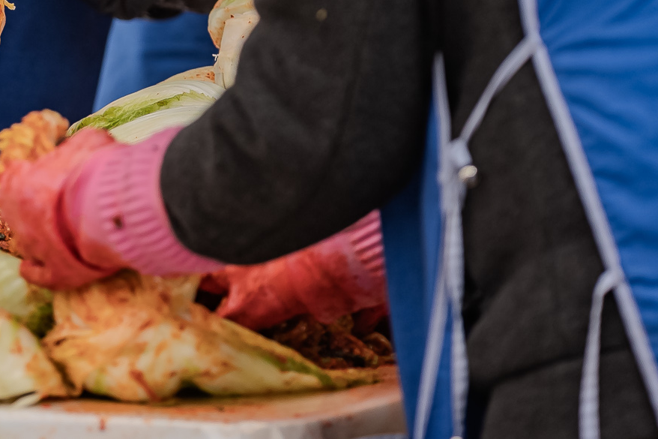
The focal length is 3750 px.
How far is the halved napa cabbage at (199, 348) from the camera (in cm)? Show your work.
Edge pixels: (62, 370), (376, 370)
Physical size ~ 35.0 cm
Size in the image = 376 - 62 = 314 px
Distance from the camera = focal length * physical size / size in the image = 3750 * 35.0 / 314 = 418.0 cm
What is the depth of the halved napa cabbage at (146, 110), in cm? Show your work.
Edge pixels: (70, 131), (214, 71)
Physical size ~ 20.6 cm
Size in the image = sqrt((214 - 70)**2 + (131 - 71)**2) = 156 px
Distance from the camera = focal length * physical size / size in the image = 3750 * 20.6 / 156 = 495.2 cm
